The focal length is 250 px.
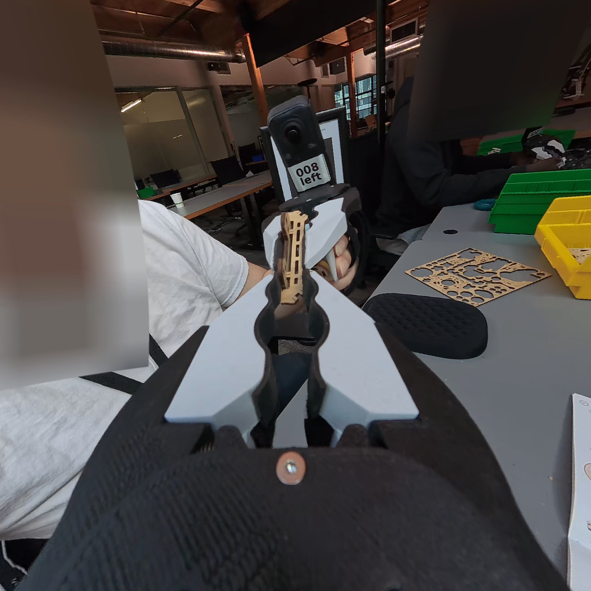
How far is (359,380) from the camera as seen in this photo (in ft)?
0.239

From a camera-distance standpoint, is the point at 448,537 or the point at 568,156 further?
the point at 568,156

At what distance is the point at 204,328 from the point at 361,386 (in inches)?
2.35

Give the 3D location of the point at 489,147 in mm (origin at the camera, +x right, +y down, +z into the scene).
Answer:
(1005, -764, 1284)

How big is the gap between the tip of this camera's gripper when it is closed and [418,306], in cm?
34.3

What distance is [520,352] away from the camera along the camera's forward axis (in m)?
0.331

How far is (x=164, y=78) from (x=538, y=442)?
654.9cm

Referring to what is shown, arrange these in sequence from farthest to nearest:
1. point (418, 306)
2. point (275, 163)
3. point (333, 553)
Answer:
point (275, 163)
point (418, 306)
point (333, 553)

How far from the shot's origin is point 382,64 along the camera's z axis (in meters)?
1.339

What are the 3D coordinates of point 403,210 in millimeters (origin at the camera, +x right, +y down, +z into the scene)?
(463, -366, 1062)

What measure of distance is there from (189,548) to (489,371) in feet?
1.276

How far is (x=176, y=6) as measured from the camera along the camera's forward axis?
3.989m

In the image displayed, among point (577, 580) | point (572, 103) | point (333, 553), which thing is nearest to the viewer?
point (333, 553)

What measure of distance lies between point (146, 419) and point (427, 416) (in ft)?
0.235

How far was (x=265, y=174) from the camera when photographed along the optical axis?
298.8cm

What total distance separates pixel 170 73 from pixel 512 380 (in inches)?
258.97

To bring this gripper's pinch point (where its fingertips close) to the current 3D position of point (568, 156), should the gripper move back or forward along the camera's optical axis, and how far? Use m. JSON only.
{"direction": "forward", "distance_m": 0.773}

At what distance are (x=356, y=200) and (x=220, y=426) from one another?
0.193m

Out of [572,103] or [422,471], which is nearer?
[422,471]

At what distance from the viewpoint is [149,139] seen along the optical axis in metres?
4.666

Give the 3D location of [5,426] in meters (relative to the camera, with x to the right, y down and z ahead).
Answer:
(-0.245, 0.111, 0.210)

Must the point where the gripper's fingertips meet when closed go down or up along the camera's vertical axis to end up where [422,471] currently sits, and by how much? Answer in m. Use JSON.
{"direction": "down", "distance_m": 0.048}

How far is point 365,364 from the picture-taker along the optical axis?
7.8 cm

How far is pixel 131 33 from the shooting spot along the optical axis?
3963 mm

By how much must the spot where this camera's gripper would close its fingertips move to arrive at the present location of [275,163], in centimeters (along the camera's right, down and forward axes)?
(-5.7, -37.7, 58.1)

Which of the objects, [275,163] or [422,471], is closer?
[422,471]

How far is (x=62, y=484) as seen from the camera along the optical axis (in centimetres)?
23.8
